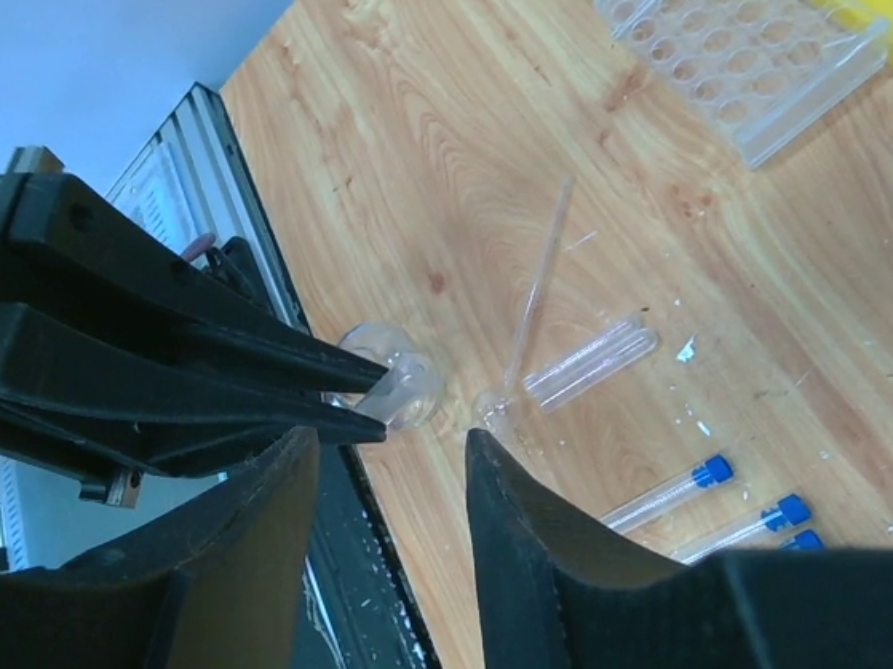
**Question:** How much approach distance remains between the fingertips and the test tube seen at (714, 471)? Answer in a sentence.
**Answer:** Measured along the approach axis, the fingertips are short of the test tube seen at (714, 471) by 7.7 centimeters.

**Question:** What side-to-side motion aligns the claw with the test tube seen at (714, 471)? Answer in a sentence.
**Answer:** The lateral move that lines the hand up with the test tube seen at (714, 471) is 15.6 centimeters to the right.

